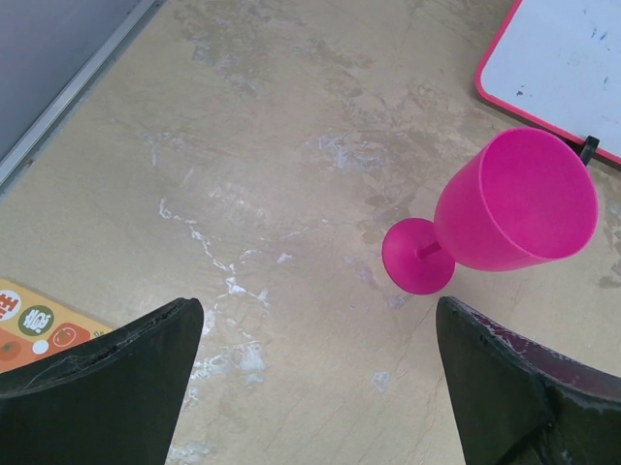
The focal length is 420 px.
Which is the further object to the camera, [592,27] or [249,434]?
[592,27]

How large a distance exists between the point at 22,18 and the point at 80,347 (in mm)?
349

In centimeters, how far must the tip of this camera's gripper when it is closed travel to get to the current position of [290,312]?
21.1

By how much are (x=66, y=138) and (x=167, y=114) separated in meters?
0.083

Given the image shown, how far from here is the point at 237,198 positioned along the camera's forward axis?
1.229 feet

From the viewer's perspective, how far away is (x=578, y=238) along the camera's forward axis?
0.234 metres

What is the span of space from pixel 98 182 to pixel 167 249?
8.0 centimetres

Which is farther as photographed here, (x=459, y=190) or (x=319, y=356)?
(x=319, y=356)

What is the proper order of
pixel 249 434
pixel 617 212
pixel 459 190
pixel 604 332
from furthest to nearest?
pixel 617 212 > pixel 604 332 > pixel 249 434 > pixel 459 190

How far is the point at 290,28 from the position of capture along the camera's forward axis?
438mm

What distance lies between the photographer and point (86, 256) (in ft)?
1.109

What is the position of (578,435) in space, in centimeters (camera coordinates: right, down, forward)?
(4.0, 3.1, 5.9)

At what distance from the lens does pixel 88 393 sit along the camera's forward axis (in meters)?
0.083

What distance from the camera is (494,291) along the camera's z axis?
0.394 meters

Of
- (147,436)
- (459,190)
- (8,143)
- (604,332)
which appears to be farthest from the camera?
(604,332)

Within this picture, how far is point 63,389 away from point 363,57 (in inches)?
17.31

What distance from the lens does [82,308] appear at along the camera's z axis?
1.072ft

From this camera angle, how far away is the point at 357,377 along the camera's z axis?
0.348 meters

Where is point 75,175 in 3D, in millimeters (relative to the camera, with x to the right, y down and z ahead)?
(-193, -47, 355)

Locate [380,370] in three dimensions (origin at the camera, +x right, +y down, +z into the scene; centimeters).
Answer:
(6.1, 11.9, 35.3)

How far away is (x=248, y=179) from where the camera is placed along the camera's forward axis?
0.381 meters

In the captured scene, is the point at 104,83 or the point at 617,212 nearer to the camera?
the point at 104,83

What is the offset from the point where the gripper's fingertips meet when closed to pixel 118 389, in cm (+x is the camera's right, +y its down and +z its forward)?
(-4.5, 0.9, -5.4)

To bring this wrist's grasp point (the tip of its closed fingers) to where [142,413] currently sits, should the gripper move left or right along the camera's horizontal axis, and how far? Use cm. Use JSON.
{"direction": "left", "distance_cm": 4.4}

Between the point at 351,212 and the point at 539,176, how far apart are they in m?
0.168

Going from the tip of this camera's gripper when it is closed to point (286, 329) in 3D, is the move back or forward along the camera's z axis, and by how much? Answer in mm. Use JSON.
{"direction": "forward", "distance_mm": 201}

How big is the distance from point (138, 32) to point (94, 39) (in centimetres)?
4.4
